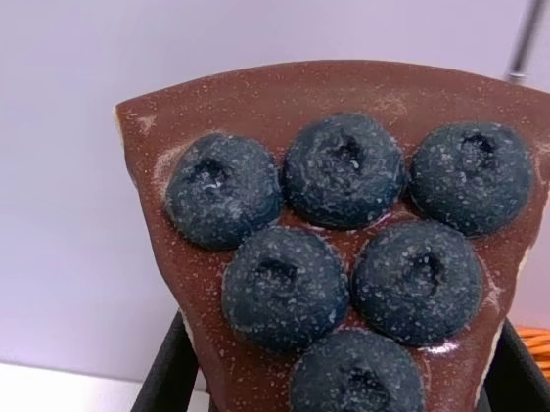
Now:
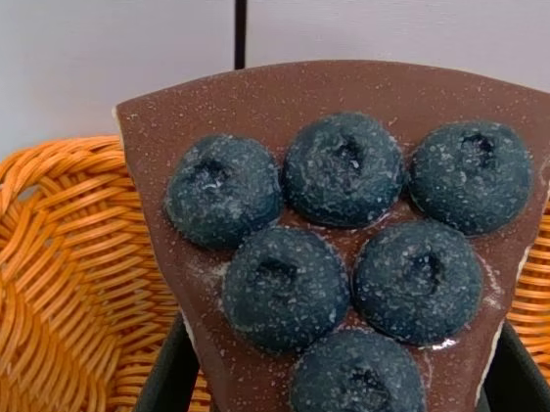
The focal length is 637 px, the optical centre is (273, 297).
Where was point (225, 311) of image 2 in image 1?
on the gripper
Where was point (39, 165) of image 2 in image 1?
hidden
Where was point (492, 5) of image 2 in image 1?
out of view
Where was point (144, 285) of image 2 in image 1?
out of view
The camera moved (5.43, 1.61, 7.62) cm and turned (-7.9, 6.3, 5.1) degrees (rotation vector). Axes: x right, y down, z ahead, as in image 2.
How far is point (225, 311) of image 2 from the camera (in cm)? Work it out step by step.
Match in image 1: it moves with the camera, so can't triangulate
Depth by eye ≈ 7.6 cm
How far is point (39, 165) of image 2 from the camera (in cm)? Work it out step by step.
Match in image 1: hidden, so can't triangulate
Depth by eye ≈ 21.6 cm
